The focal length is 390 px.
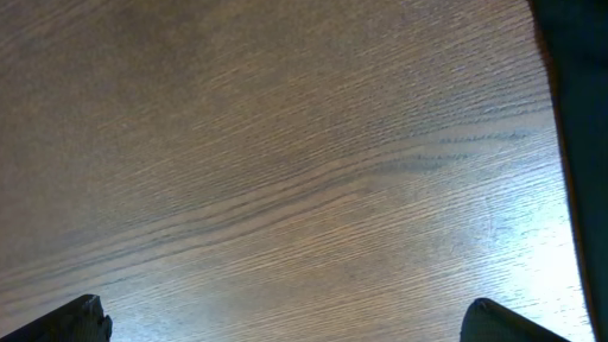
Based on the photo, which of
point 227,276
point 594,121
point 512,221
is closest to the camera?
point 594,121

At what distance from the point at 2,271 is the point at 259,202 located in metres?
0.24

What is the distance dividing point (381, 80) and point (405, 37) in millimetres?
27

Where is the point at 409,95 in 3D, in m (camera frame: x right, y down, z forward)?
(0.063, -0.045, 0.235)

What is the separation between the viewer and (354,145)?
24.6 cm

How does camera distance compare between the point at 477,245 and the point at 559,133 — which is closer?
the point at 559,133

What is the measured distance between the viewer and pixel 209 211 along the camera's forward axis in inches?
10.62

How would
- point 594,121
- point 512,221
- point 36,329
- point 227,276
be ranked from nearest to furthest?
point 36,329
point 594,121
point 512,221
point 227,276

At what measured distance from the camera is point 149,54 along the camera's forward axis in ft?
0.81

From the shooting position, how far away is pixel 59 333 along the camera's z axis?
73 mm

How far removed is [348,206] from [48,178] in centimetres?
22.5

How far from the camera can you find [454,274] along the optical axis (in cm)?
25.9

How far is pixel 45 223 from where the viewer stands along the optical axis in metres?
0.29

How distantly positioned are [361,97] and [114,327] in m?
0.27

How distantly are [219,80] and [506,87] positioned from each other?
0.565 feet

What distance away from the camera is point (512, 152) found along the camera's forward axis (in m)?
0.24

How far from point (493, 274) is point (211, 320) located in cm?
20.3

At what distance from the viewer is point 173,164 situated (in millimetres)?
264

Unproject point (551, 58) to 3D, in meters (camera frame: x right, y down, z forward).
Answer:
(0.137, -0.062, 0.220)

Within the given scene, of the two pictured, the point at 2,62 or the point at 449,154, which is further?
the point at 2,62

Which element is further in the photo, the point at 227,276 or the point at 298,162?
the point at 227,276

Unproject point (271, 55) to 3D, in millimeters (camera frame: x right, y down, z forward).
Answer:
(-20, -72, 238)

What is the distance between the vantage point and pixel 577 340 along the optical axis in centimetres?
25.8
